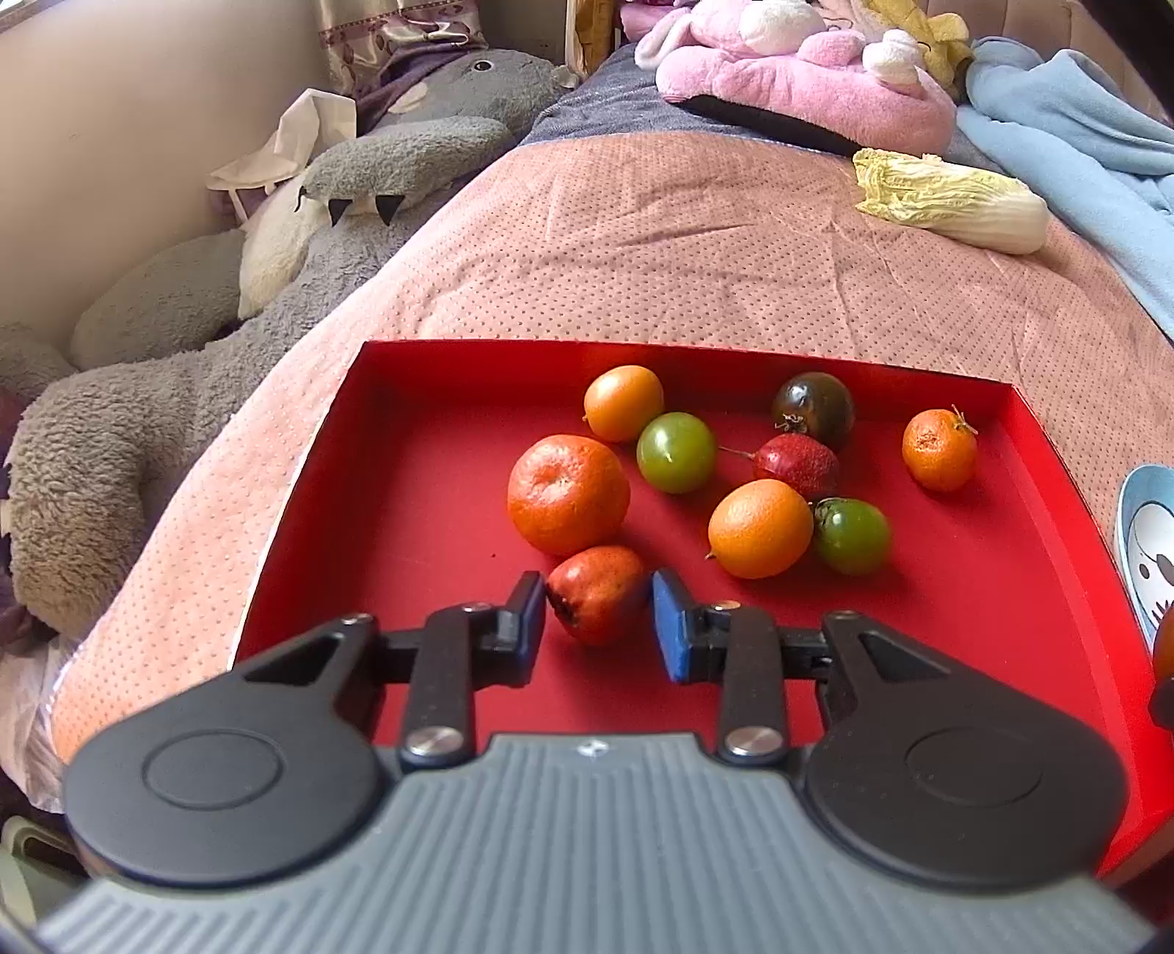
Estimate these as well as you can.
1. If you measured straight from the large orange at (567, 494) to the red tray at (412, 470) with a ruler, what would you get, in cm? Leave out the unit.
7.7
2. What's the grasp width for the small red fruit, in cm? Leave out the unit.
3.1
